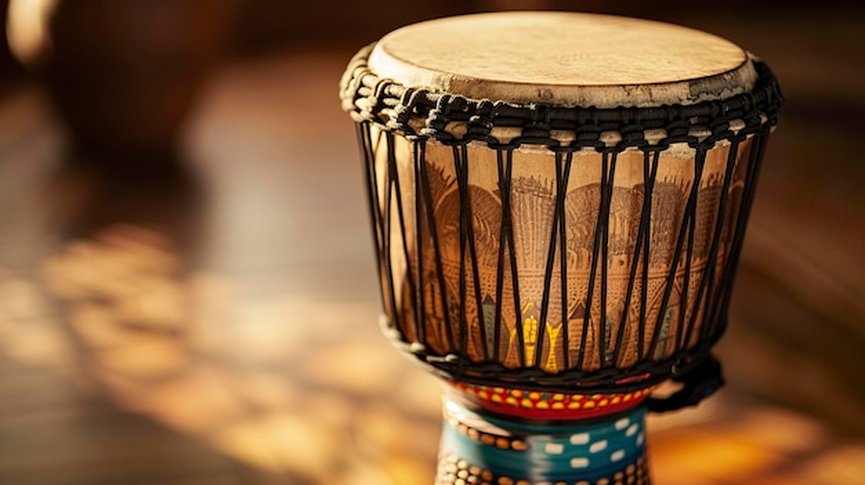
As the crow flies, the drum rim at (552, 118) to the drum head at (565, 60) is eight centimetres.
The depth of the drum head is one hundred one centimetres.
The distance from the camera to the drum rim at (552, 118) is ninety-four centimetres.
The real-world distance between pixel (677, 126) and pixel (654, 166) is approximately three centimetres.
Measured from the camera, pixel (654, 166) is ninety-six centimetres away.
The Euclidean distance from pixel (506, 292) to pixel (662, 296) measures nine centimetres.
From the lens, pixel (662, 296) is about one hundred one centimetres away.
